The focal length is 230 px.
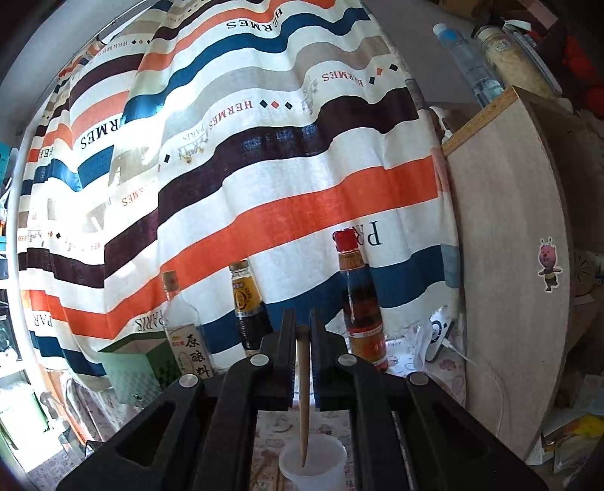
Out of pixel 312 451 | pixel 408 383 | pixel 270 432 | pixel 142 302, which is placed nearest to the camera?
pixel 408 383

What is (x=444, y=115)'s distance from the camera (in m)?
0.24

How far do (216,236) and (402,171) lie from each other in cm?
33.2

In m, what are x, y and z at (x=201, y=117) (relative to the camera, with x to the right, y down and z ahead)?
(-0.192, -0.260, 0.354)

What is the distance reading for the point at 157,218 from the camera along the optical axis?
1.375 ft

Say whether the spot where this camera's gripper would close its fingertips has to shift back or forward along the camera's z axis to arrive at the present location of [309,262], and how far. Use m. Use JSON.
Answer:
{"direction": "forward", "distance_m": 0.228}

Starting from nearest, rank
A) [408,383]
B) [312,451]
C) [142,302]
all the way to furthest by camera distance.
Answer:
1. [408,383]
2. [312,451]
3. [142,302]

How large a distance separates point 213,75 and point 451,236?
19.82 inches

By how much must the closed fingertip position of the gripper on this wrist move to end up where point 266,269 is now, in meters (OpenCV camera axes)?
(-0.054, -0.014, 0.208)

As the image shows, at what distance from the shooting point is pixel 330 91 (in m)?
0.30

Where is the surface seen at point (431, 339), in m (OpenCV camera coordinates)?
(0.230, 0.151, 0.346)

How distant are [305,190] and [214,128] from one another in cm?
19.5

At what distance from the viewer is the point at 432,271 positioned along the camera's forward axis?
346 mm

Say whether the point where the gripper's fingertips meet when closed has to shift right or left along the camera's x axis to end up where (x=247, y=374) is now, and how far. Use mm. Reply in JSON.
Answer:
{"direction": "left", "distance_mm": 20}

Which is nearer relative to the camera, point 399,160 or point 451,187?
point 451,187

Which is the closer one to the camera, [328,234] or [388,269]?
[388,269]

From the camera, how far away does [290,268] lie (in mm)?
339

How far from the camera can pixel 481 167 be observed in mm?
198

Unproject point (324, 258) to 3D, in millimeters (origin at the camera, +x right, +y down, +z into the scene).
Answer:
(35, 6, 377)

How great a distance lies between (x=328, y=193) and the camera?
1.286ft

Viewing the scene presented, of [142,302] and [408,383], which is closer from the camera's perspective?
[408,383]

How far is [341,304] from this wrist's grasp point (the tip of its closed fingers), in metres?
0.27

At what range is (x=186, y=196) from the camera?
375 mm

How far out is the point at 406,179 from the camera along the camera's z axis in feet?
1.04

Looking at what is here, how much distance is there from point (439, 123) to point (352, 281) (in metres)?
0.28

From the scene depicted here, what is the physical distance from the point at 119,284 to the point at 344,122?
526 mm

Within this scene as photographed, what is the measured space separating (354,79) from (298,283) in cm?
35.8
